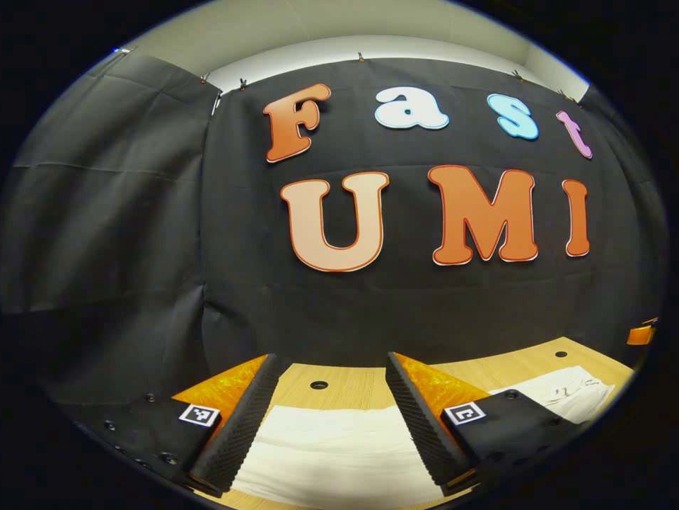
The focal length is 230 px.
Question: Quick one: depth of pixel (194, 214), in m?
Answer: 0.65

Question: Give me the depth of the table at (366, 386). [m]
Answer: 0.57

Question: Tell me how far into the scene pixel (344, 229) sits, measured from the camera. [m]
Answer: 0.65

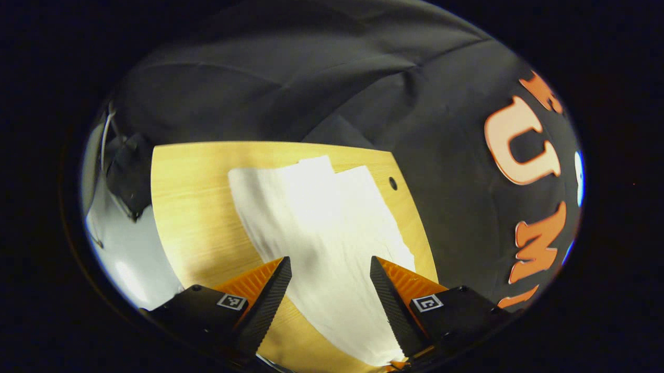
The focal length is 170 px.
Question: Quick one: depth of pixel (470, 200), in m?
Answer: 0.46

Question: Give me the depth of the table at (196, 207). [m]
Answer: 0.15

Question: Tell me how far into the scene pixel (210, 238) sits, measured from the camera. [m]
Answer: 0.15

